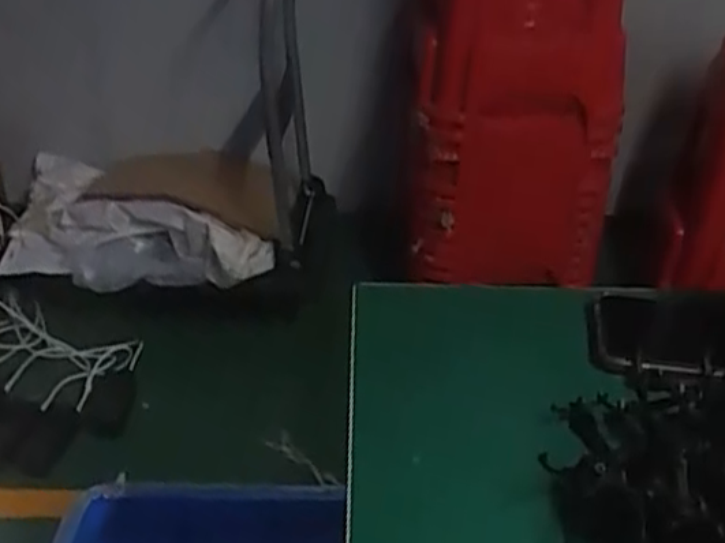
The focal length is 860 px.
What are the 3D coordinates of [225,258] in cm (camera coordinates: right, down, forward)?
(-26.7, -2.5, 168.1)

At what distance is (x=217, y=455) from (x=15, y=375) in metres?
0.456

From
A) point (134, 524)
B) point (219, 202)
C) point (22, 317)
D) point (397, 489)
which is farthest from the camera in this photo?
point (219, 202)

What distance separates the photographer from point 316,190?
199.3 centimetres

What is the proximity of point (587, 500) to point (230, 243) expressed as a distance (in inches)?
51.40

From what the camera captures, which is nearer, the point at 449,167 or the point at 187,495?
the point at 187,495

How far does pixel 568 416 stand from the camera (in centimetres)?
48.5

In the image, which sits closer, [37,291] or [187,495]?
[187,495]

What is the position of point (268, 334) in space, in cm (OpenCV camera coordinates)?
(-18.3, 12.3, 166.4)

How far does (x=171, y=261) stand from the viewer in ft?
5.720

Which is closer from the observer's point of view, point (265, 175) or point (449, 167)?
point (449, 167)

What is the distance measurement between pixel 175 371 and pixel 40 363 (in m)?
0.296

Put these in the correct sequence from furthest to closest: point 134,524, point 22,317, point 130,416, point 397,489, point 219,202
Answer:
point 219,202, point 22,317, point 130,416, point 134,524, point 397,489

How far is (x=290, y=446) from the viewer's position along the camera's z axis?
1.526 meters

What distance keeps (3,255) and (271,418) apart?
2.296 feet

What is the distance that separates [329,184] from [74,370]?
68.2 cm

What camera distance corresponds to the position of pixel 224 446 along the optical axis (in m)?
1.549

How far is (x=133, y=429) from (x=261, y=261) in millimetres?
396

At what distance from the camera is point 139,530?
38.49 inches

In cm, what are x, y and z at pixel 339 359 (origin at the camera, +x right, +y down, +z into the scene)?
(-4.2, 16.0, 156.0)

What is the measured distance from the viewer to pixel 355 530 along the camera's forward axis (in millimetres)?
431

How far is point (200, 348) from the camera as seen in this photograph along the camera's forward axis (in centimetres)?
167.2

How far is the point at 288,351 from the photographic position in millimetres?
1631
